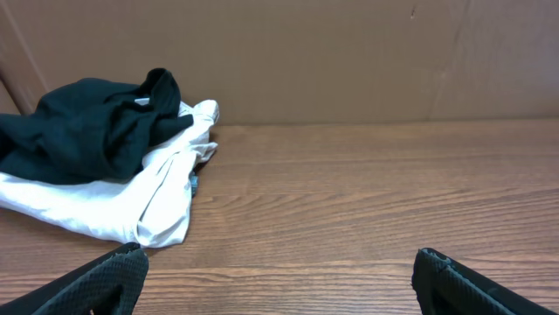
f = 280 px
Question: How far left or right of the fingertips is the black garment seen at [80, 141] (cm)?
Answer: About 21.5 centimeters left.

Question: How far is the black garment seen at [80, 141] in front of your fingers, counting only the direction they point (cm)?
Answer: It's 20.8 centimeters.

